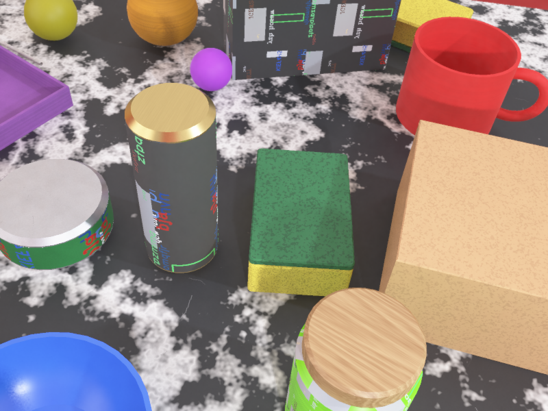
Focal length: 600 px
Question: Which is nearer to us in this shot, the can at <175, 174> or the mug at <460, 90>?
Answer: The can is closer.

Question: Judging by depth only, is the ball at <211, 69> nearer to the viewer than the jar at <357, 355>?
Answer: No.

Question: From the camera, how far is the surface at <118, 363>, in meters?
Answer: 0.344 m from the camera.

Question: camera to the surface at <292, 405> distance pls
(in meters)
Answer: Estimated at 0.327 m.

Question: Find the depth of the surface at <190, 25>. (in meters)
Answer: Approximately 0.593 m.

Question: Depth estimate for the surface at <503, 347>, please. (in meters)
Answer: The camera is 0.386 m from the surface at <503, 347>.

